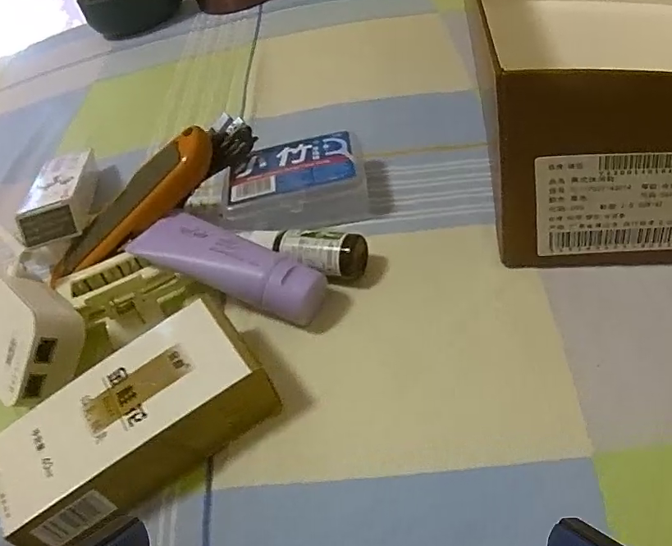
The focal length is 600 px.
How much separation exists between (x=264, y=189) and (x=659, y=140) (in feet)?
0.710

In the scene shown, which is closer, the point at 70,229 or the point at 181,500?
the point at 181,500

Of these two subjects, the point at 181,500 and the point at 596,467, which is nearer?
the point at 596,467

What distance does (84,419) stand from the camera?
265 millimetres

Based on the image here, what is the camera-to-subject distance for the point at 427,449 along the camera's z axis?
26.3 centimetres

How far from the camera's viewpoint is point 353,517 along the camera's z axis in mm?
248

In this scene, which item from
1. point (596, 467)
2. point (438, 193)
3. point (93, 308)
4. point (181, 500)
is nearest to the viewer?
point (596, 467)

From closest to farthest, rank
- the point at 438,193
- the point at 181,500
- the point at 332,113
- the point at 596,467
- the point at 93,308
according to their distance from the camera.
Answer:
the point at 596,467
the point at 181,500
the point at 93,308
the point at 438,193
the point at 332,113

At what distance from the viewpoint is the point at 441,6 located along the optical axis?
551mm

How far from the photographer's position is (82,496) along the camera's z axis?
0.809 ft

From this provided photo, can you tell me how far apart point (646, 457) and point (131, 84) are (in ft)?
1.786

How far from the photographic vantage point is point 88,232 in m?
0.365

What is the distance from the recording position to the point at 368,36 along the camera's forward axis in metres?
0.530

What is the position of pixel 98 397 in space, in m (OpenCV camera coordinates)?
(-0.113, 0.056, 0.273)

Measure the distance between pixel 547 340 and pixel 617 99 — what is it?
0.121 metres

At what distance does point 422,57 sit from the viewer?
1.601ft

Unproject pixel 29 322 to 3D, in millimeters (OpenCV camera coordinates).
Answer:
(-158, 21, 290)

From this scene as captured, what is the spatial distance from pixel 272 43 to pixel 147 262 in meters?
0.300

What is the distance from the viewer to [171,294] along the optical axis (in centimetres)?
36.3

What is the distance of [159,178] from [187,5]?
1.434 feet

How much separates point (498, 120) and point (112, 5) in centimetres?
53.5

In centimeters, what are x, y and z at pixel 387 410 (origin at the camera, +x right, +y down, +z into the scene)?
(2.4, 6.3, 28.0)

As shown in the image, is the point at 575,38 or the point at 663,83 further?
the point at 575,38
